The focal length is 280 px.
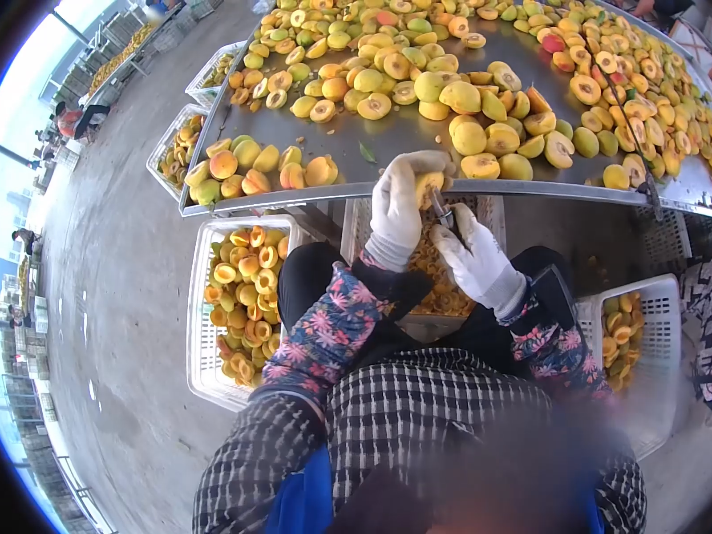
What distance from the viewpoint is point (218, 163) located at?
471 millimetres

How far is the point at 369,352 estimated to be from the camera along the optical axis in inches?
17.49

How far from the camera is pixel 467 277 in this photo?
267 mm

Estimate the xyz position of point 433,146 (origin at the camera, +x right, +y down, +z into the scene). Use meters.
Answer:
(0.152, -0.242, 0.495)

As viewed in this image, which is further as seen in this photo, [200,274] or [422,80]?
[200,274]

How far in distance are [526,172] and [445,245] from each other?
25.1 cm

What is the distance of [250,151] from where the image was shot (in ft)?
1.68

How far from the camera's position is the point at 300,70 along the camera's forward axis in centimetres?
57.2

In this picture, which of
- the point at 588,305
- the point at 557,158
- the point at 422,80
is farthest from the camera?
the point at 588,305

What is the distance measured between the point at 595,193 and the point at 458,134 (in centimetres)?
27.2

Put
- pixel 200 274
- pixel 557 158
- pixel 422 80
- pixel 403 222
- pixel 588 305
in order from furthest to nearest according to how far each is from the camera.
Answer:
pixel 200 274
pixel 588 305
pixel 422 80
pixel 557 158
pixel 403 222

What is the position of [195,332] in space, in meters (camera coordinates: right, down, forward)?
(-0.489, 0.197, 0.712)

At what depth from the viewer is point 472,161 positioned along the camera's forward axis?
40.2 cm

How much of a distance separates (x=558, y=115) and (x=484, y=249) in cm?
45.5

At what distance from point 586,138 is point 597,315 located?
383 mm

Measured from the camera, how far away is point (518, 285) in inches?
10.27

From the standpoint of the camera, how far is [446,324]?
76.4 cm

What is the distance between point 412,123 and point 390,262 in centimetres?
38.1

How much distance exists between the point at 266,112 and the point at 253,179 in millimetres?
258

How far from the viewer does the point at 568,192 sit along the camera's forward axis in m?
0.34

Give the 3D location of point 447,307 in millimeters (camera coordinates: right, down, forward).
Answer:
(251, 112, 725)

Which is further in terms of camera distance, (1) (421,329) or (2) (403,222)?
(1) (421,329)

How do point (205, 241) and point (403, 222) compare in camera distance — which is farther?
point (205, 241)
